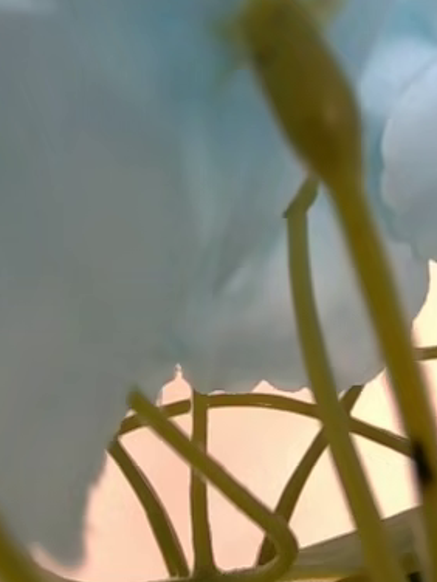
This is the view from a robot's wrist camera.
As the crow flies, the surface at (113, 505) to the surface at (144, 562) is 45mm.
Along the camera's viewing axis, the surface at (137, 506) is 386mm out.
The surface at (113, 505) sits 392mm from the camera.
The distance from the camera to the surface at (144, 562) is 366mm.
